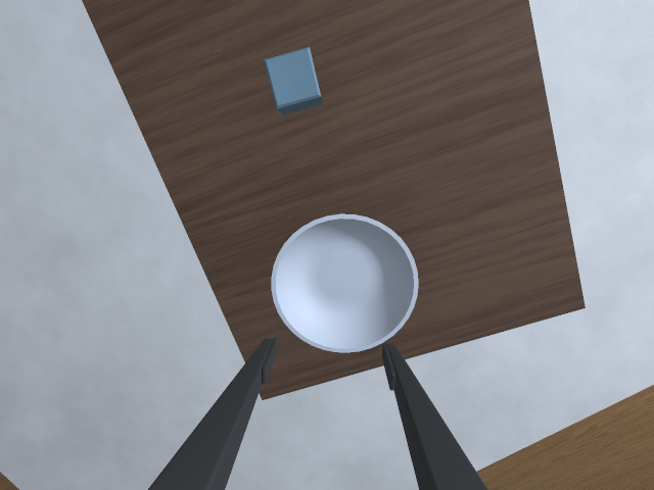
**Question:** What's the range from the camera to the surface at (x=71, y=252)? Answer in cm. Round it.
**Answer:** Roughly 25 cm.

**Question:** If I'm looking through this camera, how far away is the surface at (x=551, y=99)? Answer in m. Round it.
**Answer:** 0.22 m.

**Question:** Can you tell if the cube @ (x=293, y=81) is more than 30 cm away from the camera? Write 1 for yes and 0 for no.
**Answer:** 0

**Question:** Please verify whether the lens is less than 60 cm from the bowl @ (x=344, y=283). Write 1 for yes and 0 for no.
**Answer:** 1

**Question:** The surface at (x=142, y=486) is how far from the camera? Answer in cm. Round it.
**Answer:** I'd say 30 cm.

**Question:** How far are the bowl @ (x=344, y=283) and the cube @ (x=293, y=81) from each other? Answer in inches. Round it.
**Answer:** About 5 in apart.

